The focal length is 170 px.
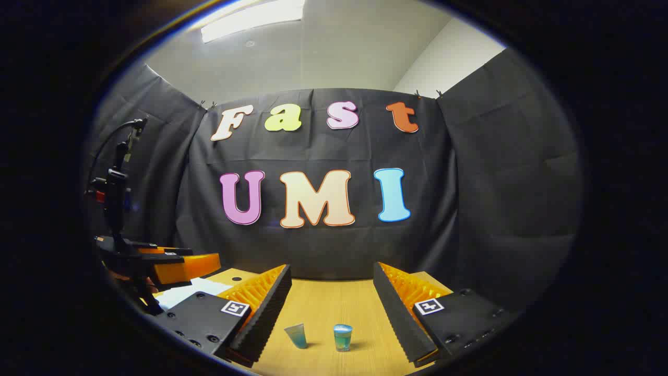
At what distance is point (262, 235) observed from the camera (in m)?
0.776

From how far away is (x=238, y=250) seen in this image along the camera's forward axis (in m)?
0.769

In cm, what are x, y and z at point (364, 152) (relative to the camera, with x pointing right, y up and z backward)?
(17.1, 26.2, -87.7)

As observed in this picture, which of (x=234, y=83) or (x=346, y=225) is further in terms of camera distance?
(x=234, y=83)

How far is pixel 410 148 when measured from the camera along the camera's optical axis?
0.873 m

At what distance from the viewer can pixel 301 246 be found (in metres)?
0.779

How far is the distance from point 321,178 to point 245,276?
2.481 feet

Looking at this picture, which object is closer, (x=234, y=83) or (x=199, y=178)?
(x=199, y=178)

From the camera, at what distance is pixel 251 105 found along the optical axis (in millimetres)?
932

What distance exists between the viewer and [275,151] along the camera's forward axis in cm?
85.5

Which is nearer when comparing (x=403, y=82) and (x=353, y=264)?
(x=353, y=264)

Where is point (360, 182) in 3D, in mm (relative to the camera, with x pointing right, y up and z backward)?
(137, 70, -835)

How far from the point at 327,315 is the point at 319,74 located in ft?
9.384

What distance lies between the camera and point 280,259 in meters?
0.770

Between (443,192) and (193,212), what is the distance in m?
1.548

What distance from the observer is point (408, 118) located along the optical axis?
0.923 m

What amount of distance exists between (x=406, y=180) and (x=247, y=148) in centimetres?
93.2
